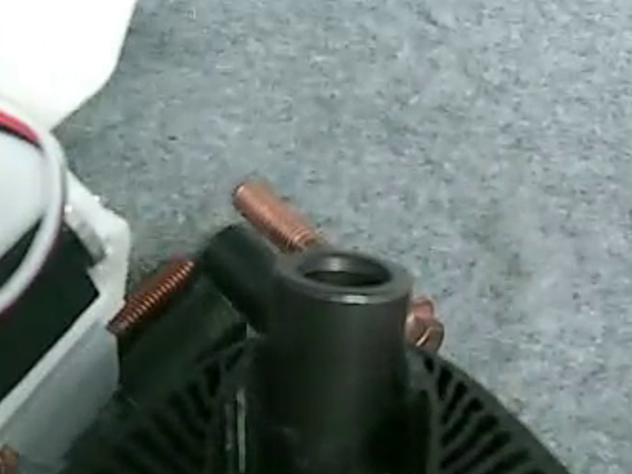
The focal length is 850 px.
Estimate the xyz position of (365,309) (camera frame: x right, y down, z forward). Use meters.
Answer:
(0.006, 0.010, 0.112)

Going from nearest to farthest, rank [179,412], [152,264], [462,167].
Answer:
1. [179,412]
2. [152,264]
3. [462,167]

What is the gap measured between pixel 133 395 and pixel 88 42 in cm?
9.5

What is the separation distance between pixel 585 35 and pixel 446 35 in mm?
53

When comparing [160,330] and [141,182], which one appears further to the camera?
[141,182]

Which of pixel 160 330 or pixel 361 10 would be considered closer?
pixel 160 330

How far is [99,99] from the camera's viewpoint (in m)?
0.28

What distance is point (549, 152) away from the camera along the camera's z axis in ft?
0.89

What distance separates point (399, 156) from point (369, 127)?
1.5 centimetres

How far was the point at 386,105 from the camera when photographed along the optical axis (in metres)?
0.28

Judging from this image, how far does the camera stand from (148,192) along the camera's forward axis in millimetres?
252

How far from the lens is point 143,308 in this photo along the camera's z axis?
0.708 feet

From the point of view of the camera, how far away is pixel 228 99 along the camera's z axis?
0.913 feet

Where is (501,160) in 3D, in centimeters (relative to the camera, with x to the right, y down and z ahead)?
(5.9, -2.4, 26.7)

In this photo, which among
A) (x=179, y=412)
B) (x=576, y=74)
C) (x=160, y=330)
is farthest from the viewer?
(x=576, y=74)

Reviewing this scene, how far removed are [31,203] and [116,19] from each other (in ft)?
0.10

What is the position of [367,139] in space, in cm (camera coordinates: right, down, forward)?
(1.6, -3.1, 27.0)

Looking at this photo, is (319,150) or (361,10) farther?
(361,10)

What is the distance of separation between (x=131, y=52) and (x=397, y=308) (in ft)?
0.66

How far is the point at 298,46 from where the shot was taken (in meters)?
0.30

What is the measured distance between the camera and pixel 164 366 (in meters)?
0.21

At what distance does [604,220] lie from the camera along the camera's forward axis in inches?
9.96

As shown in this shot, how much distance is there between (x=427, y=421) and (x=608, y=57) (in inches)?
9.06
